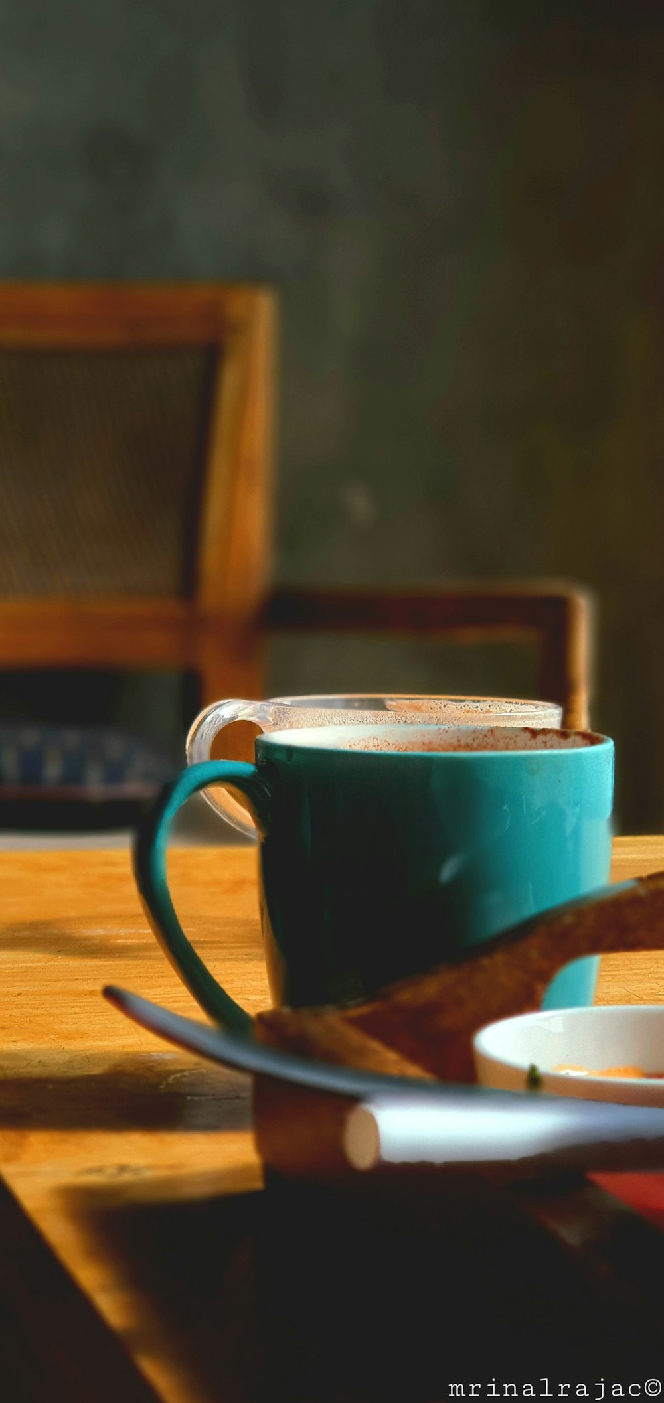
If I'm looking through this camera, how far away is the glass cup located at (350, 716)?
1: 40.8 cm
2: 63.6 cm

2

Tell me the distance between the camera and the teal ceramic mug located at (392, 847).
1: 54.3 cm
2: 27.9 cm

1

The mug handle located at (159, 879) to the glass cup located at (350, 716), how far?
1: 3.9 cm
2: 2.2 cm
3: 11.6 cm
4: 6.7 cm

3

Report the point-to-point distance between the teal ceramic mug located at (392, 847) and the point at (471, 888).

2.3 cm

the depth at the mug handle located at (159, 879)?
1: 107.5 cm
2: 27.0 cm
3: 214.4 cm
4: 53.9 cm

4

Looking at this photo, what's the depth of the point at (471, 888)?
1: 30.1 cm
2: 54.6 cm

2

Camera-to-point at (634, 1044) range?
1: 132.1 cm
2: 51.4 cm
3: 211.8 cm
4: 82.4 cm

2

